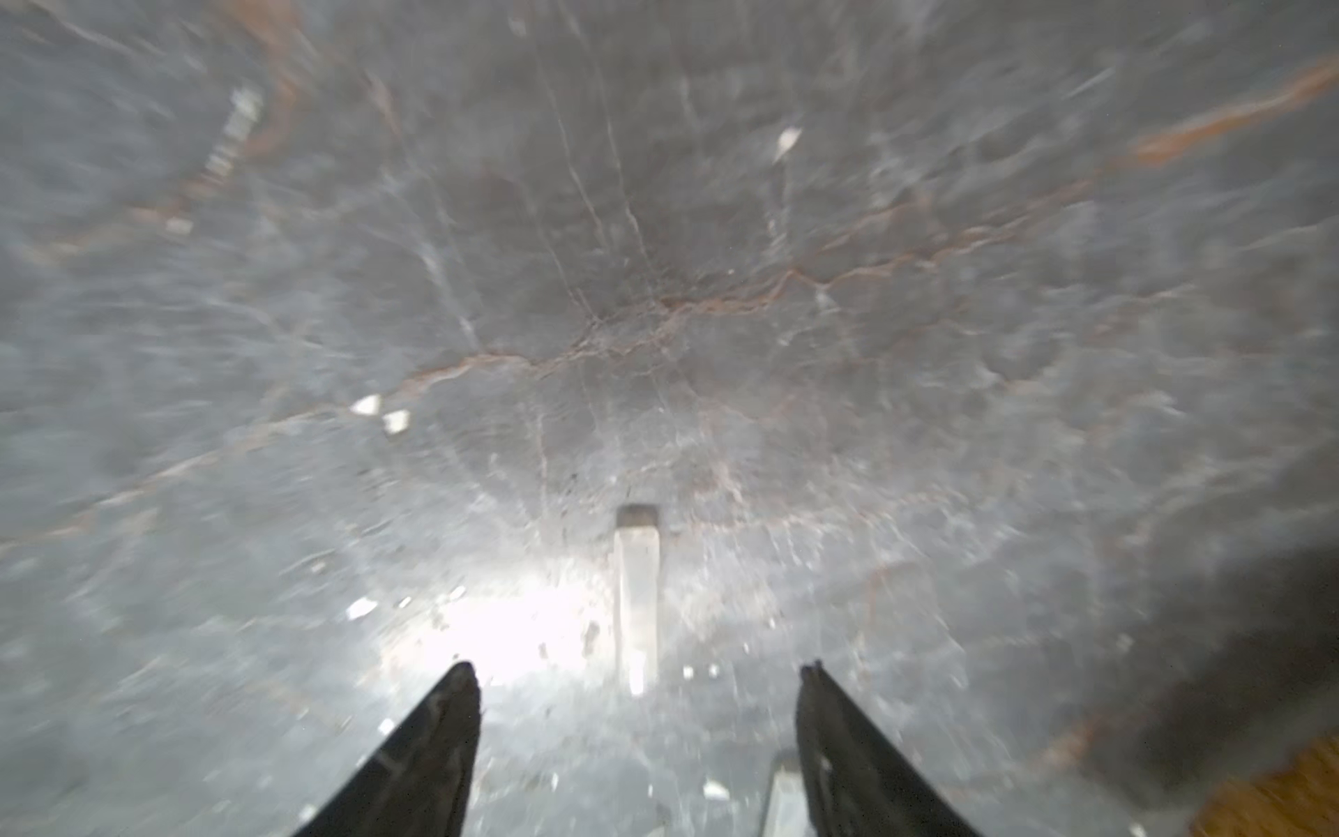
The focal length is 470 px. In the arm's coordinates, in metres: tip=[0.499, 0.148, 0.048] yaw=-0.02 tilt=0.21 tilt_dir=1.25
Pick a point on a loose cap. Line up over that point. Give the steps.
Loose cap: at (636, 593)
Where the gripper would land: (640, 585)
Offset right in the image: about -0.001 m
Offset up in the image: about -0.002 m
Image right, in the arm's axes = (cos(yaw), sin(yaw)) = (cos(-0.02), sin(-0.02)) = (1.000, -0.020)
Image up, in the arm's axes = (-sin(yaw), cos(yaw)) = (0.020, 1.000)
Move = offset right * image right + offset up * image up = -0.001 * (1.000, -0.020) + (-0.002) * (0.020, 1.000) = (-0.001, -0.002) m
New position = tip + move = (0.499, 0.148) + (-0.001, -0.002) = (0.498, 0.146) m
Distance to move = sqrt((-0.001)^2 + (-0.002)^2) = 0.002 m
Lined up before moving (within 0.02 m)? 0.002 < 0.02, so yes
